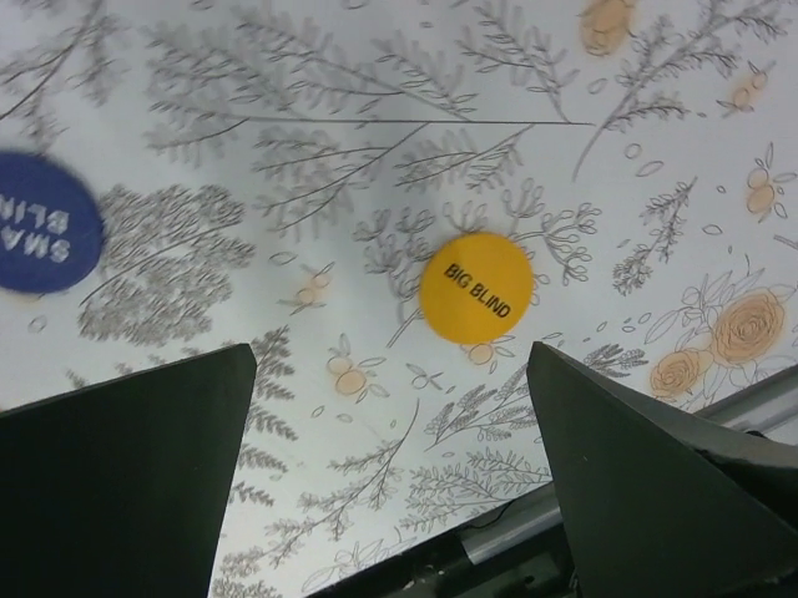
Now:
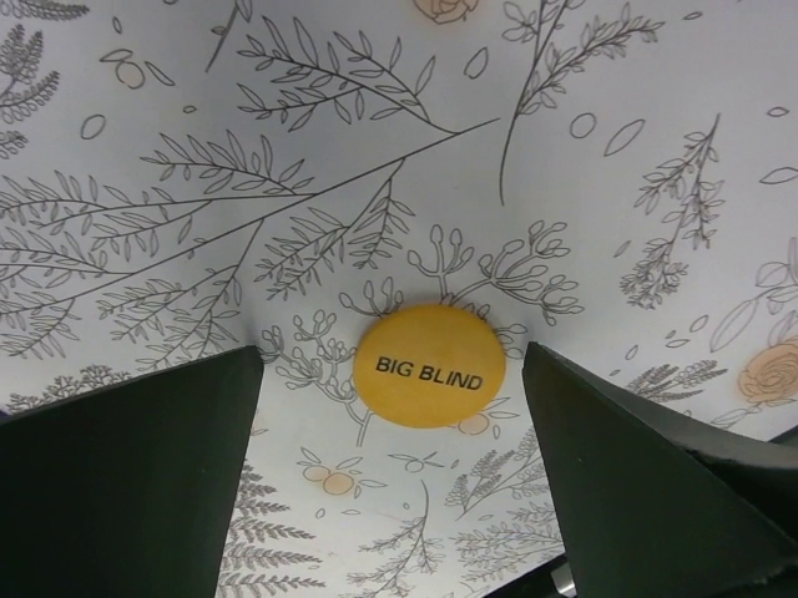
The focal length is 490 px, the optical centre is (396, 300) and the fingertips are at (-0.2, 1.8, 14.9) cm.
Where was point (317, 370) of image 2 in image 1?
[396, 261]
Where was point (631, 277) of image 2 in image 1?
[621, 266]
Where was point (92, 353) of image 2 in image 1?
[224, 174]
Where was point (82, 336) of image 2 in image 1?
[227, 156]
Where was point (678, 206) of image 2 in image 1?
[661, 226]
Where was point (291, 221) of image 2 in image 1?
[445, 132]
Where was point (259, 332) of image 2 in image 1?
[373, 210]
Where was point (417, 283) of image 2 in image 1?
[499, 216]
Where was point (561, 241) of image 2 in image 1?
[594, 222]
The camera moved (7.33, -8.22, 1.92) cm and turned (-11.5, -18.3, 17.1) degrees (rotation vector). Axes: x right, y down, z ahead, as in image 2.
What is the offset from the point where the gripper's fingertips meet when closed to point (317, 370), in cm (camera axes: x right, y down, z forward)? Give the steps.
In image 1: (396, 261)
Lens distortion: small
With the camera's turn undone = (396, 261) rotated by (11.5, 18.3, -17.1) degrees = (531, 132)
Shift in y = 132 - 370 = -238 px
Pixels from centre = 132 - 300 = -168 px
Depth = (focal length * move down - pixels from centre * move ahead) / shift = (490 * (-8.22) - (-168) * 1.92) / (-238) = (-4027.8 - (-322.56)) / (-238) = -3705.24 / (-238) = 15.6 cm
Right of the camera = (x - centre x) * depth / focal length = (317 - 396) * 15.6 / 490 = -2.5 cm
Down from the camera = (y - centre y) * depth / focal length = (370 - 300) * 15.6 / 490 = 2.2 cm
Offset = (right, down, depth) - fingertips = (-2.5, 2.2, 15.6) - (-0.2, 1.8, 14.9) = (-2.3, 0.4, 0.7) cm
If I closed now, would that point be between the fingertips? maybe
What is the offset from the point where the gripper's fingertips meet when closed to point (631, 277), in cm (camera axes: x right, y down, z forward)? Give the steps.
In image 1: (621, 266)
Lens distortion: small
With the camera's turn undone = (621, 266) rotated by (11.5, 18.3, -17.1) degrees = (826, 30)
Shift in y = 30 - 277 = -247 px
Pixels from centre = 30 - 300 = -270 px
Depth = (focal length * move down - pixels from centre * move ahead) / shift = (490 * (-8.22) - (-270) * 1.92) / (-247) = (-4027.8 - (-518.4)) / (-247) = -3509.4 / (-247) = 14.2 cm
Right of the camera = (x - centre x) * depth / focal length = (631 - 396) * 14.2 / 490 = 6.8 cm
Down from the camera = (y - centre y) * depth / focal length = (277 - 300) * 14.2 / 490 = -0.7 cm
Offset = (right, down, depth) - fingertips = (6.8, -0.7, 14.2) - (-0.2, 1.8, 14.9) = (7.0, -2.5, -0.7) cm
If I closed now, would that point be between the fingertips? no
